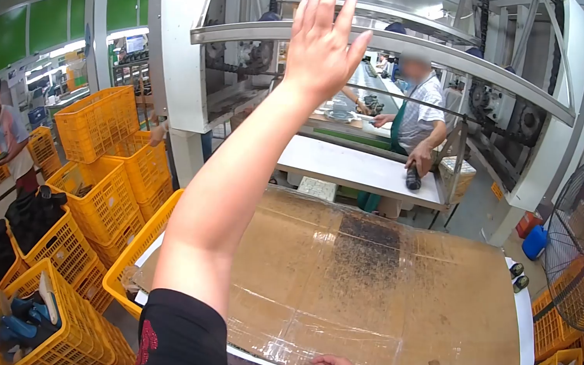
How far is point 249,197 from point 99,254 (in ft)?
5.95

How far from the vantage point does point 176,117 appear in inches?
22.29

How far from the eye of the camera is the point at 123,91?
1461 mm

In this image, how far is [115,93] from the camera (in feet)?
4.74

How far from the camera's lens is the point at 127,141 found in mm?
1852

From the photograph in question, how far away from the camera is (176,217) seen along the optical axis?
0.22 m

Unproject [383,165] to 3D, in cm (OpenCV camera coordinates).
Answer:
(39.0, -7.4, 96.6)

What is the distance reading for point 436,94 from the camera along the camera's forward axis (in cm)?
106.2

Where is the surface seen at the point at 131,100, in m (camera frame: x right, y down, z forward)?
(-1.330, -0.681, 1.569)

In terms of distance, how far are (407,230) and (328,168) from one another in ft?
1.33

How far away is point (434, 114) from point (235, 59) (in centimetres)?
97.2

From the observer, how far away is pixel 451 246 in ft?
2.54

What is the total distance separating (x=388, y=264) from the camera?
0.71m

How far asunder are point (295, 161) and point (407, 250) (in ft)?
1.81

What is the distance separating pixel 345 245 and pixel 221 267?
0.61 metres

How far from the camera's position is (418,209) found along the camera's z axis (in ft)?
7.46

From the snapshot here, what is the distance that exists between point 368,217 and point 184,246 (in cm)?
81.5

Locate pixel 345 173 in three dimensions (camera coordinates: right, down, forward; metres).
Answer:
(0.202, -0.034, 0.892)
